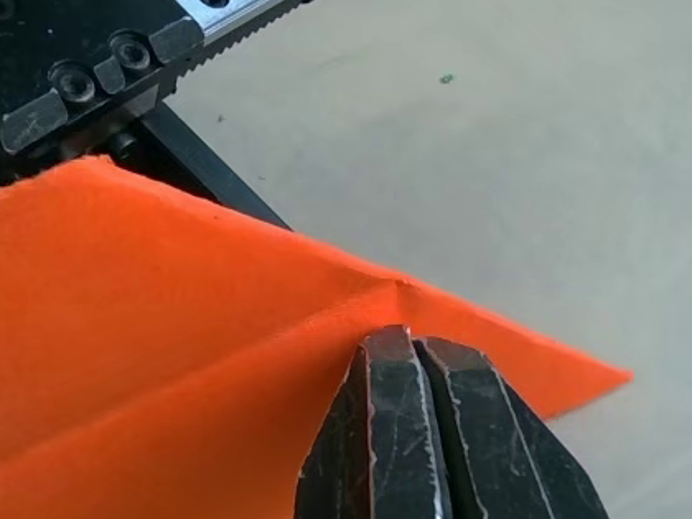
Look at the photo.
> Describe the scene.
A dark, scuffed gripper is at the bottom of the view, at a folded orange piece of material. Black machinery with bolts and a toothed metal strip is at the upper left. The surface behind is plain and pale grey.
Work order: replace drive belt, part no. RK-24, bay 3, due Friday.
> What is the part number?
RK-24
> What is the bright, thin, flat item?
An orange piece of cloth or felt
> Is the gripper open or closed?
Closed, or nearly so
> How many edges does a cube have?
A cube has twelve edges.
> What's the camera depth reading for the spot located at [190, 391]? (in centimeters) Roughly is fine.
10
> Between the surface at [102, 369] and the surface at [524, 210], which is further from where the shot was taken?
surface at [524, 210]
